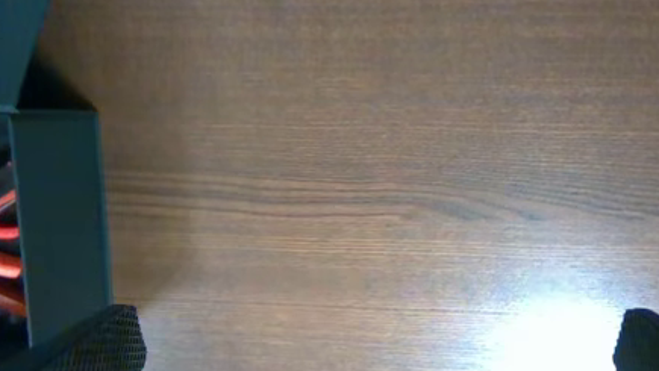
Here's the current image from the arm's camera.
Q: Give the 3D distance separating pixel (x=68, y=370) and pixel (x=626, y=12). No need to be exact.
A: ~38cm
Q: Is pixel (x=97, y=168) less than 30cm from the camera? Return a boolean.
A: False
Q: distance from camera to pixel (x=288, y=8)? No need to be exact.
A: ~36cm
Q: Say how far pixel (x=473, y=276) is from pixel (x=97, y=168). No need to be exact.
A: ~30cm
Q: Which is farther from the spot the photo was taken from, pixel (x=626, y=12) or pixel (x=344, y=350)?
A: Pixel (x=344, y=350)
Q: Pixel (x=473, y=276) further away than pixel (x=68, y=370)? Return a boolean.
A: True
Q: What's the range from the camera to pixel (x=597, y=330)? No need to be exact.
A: ~36cm
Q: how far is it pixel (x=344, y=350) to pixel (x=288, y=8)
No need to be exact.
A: ~27cm
